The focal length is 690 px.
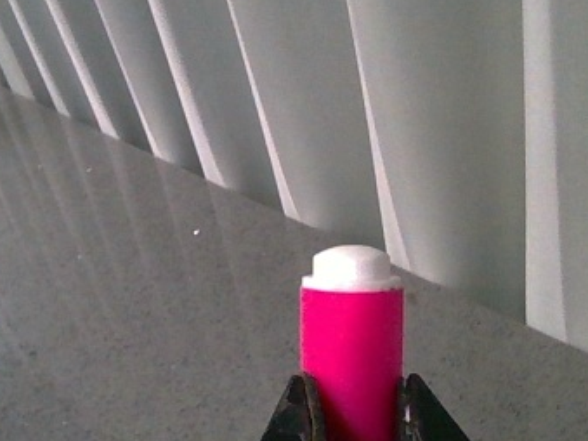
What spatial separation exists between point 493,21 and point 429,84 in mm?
60

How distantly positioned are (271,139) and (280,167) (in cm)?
3.2

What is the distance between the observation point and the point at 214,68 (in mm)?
715

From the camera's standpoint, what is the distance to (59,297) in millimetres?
668

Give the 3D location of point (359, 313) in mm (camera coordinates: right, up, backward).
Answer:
(9, -13, -93)

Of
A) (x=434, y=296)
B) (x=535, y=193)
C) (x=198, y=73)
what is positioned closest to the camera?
(x=535, y=193)

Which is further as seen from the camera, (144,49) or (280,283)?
(144,49)

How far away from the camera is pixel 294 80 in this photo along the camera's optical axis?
609 millimetres

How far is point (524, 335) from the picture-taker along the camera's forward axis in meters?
0.511

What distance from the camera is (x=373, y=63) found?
19.39 inches

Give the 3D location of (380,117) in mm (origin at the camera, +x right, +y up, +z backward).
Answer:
(64, 76, -517)

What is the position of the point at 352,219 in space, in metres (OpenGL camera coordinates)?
(0.056, 0.000, -0.666)

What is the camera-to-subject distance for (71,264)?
71.8 cm

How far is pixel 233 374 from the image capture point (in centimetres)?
52.4

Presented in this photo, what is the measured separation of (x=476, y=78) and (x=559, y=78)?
113mm

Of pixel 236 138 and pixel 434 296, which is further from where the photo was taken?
pixel 236 138

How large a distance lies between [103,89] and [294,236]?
1.467ft

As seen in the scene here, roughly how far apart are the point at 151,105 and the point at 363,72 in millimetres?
417

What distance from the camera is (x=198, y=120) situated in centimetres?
77.3

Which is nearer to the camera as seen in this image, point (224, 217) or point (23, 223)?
point (224, 217)

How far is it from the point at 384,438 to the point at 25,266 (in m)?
0.723

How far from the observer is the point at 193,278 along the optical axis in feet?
2.135

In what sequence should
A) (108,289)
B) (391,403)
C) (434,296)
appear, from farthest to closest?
(108,289) → (434,296) → (391,403)
